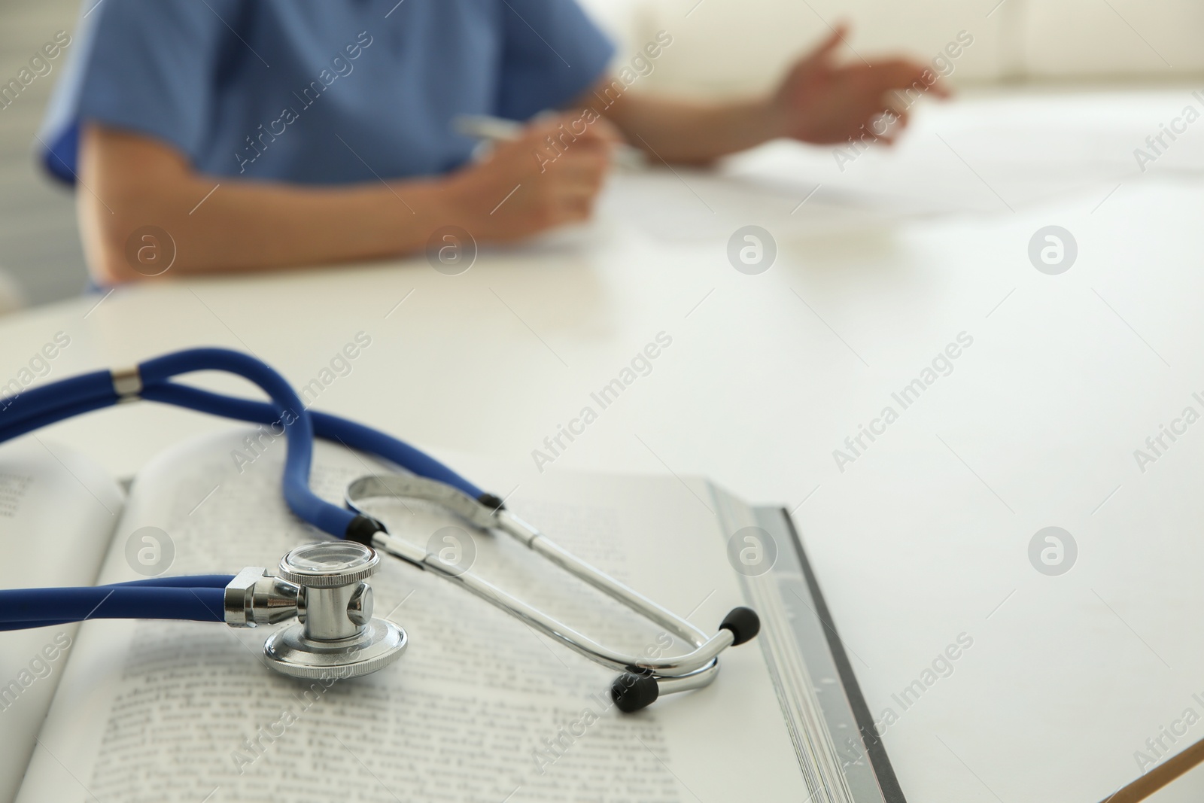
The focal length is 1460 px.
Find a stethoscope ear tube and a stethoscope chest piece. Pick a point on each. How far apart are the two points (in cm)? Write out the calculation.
Stethoscope ear tube: pixel (635, 670), depth: about 43.9 cm
Stethoscope chest piece: pixel (334, 615), depth: about 43.7 cm
Offset in the image plane: about 9.1 cm
Depth offset = 43.9 - 43.7 = 0.2 cm
Straight-line distance = sqrt(offset in the image plane^2 + depth offset^2) = sqrt(9.1^2 + 0.2^2) = 9.1 cm
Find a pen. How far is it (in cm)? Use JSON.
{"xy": [515, 132], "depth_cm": 85.1}
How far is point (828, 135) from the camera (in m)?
0.91
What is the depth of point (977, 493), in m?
0.53
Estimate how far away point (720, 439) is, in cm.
56.7
